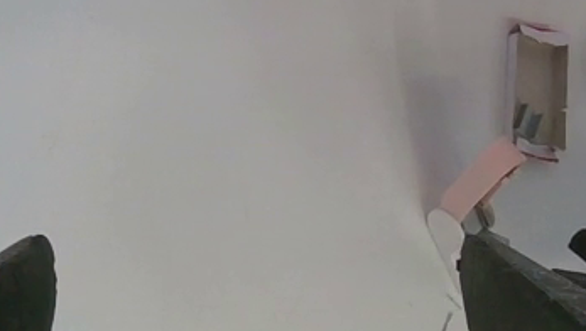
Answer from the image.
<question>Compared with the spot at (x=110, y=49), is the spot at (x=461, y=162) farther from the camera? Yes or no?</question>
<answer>Yes.</answer>
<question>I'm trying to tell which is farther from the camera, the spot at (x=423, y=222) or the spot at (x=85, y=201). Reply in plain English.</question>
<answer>The spot at (x=423, y=222) is more distant.</answer>
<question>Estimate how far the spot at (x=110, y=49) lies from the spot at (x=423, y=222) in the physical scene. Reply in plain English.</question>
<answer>Around 18.9 cm.</answer>
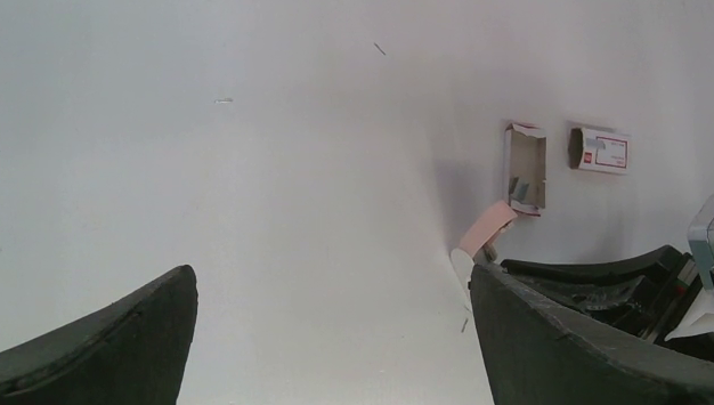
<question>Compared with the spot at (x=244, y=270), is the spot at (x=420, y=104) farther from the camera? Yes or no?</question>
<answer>Yes.</answer>
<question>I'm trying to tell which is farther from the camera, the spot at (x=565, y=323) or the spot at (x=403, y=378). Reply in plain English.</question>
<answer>The spot at (x=403, y=378) is more distant.</answer>
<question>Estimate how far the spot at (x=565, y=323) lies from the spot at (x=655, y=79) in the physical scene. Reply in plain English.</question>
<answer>Around 54.2 cm.</answer>
